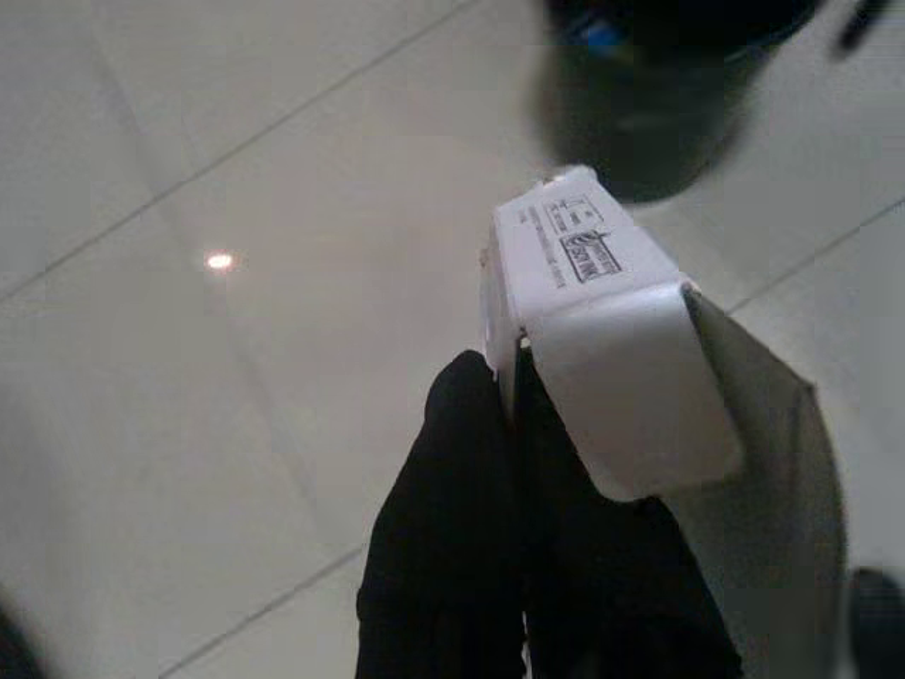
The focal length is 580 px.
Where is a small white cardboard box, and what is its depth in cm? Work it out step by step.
Position in the image: (680, 410)
Endpoints: (604, 494), (766, 348)
Apparent span = sqrt((766 - 604)**2 + (494 - 348)**2) = 218 px
Physical span ~ 2.4 cm
Depth = focal length * physical span / apparent span = 580 * 2.4 / 218 = 6.4 cm
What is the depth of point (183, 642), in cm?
62.3
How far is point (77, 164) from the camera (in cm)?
81.6
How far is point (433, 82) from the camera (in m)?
0.781
